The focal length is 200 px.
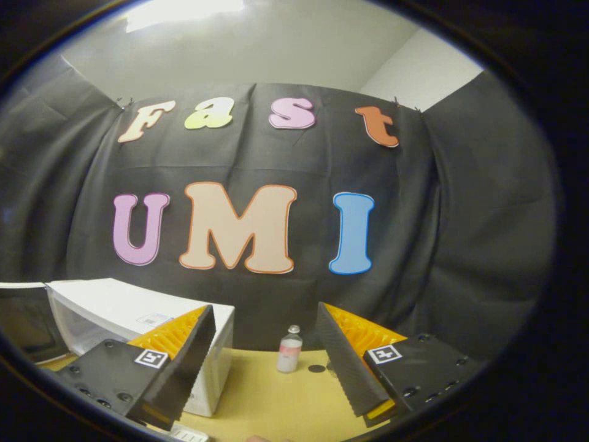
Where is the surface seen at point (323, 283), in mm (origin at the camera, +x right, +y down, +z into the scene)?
(100, 233, 621)

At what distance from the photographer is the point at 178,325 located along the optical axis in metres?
0.095

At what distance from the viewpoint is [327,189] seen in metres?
0.678

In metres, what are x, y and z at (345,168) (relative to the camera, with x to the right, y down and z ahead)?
(0.197, -0.224, 0.709)

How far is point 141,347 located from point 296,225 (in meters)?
0.583

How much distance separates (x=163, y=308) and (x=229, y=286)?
261 mm

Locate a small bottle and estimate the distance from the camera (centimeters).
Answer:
(289, 350), 41.9 centimeters

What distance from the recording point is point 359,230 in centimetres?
67.3

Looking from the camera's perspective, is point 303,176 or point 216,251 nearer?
point 216,251

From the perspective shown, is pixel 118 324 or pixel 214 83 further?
pixel 214 83

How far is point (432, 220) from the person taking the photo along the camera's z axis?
0.758 meters

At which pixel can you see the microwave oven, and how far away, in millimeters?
(115, 307), 231 millimeters

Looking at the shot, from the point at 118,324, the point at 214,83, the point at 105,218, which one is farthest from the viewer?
the point at 214,83

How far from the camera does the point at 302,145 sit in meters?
0.704

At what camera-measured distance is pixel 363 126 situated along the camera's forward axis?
30.63 inches

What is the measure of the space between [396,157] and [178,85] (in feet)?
4.200

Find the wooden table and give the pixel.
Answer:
[275,399]

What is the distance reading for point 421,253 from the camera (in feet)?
2.393

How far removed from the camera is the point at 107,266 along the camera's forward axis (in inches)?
19.49

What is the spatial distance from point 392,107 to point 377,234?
86.4 centimetres
